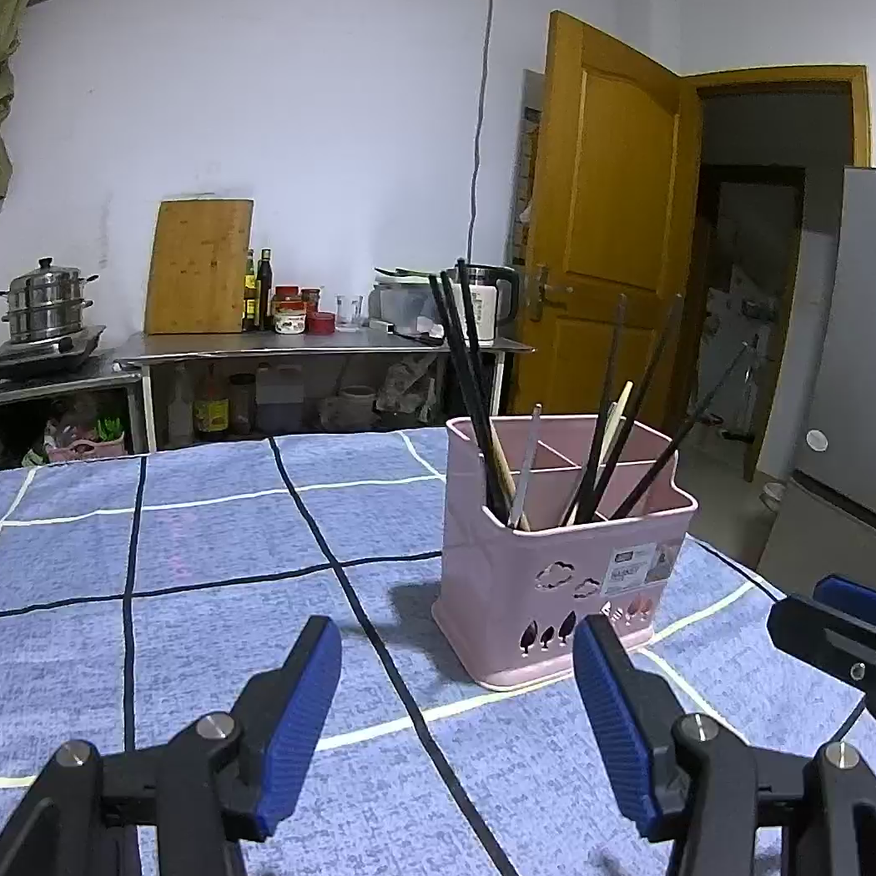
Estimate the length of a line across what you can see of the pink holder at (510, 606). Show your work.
Actual size: about 17.7 cm
Opposite edges: (555, 676), (576, 415)
Size in pixels = sqrt((576 - 555)^2 + (676 - 415)^2) = 262 px
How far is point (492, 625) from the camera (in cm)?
28.3
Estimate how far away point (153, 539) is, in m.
0.391
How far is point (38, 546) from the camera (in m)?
0.347
